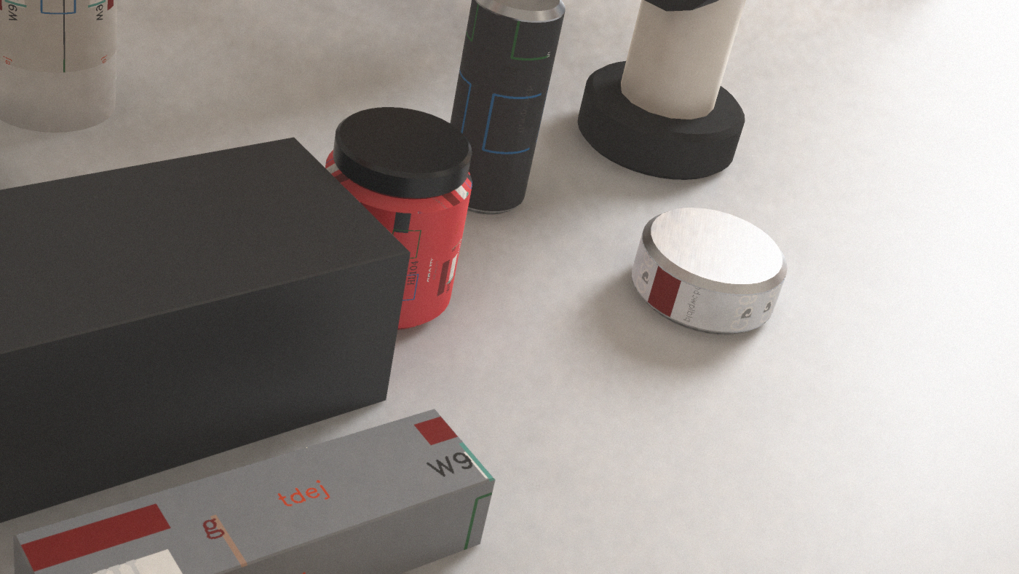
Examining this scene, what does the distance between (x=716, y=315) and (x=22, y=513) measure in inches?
14.78

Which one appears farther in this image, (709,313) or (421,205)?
(709,313)

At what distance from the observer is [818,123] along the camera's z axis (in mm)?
1007

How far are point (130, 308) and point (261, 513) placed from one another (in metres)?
0.097

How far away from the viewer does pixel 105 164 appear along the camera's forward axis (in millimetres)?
787

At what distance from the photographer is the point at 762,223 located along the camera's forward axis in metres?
0.870

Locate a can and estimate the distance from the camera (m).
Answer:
(708, 270), 0.745 m

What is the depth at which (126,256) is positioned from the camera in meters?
0.568

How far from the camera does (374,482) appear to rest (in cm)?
55.5

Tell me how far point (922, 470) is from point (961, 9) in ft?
2.317

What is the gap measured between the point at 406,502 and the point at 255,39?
501mm

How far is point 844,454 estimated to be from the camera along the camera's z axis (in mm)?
691

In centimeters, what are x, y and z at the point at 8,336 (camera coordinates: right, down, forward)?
(-19.1, 1.9, 51.3)

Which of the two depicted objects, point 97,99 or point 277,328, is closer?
point 277,328

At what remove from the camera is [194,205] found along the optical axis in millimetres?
609

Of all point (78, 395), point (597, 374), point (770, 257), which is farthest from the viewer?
point (770, 257)

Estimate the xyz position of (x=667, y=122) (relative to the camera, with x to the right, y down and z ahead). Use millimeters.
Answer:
(103, -108, 885)

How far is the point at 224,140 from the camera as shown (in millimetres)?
834
